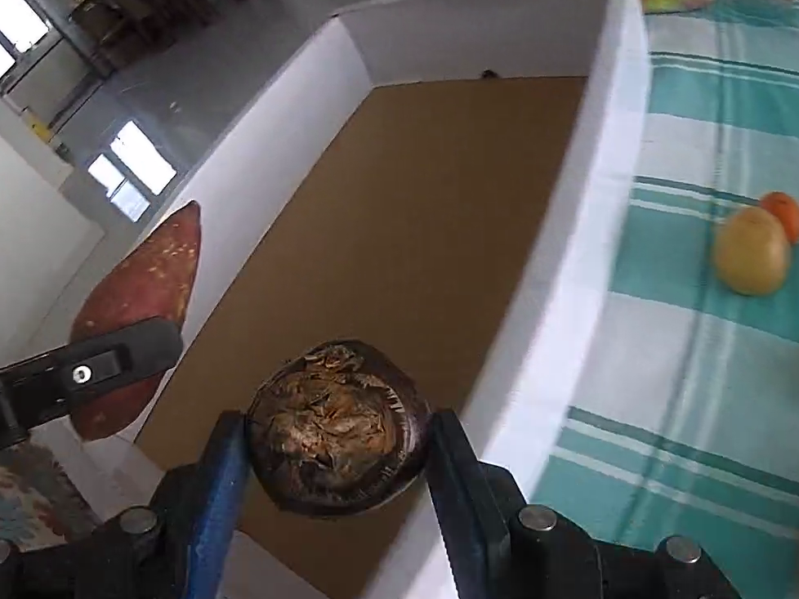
(1) If the image were flipped left-to-right, on which side of the sweet potato would the dark brown round taro be, right or left?
[1] left
[2] right
Solution: [1] left
(2) Which appears later when sweeping across the photo from right to left, the dark brown round taro or the yellow fruit near (x=750, y=252)?
[1] the dark brown round taro
[2] the yellow fruit
Solution: [1] the dark brown round taro
(3) If I put my fingers on the right side of the sweet potato, from the camera's view, are they between the sweet potato and the yellow fruit near (x=750, y=252)?
[1] no
[2] yes
Solution: [2] yes
(4) Consider two claims. First: the dark brown round taro is farther from the lens than the sweet potato. Second: the sweet potato is farther from the lens than the dark brown round taro. Which one is correct, the first claim or the second claim?
[1] the first claim
[2] the second claim
Solution: [2] the second claim
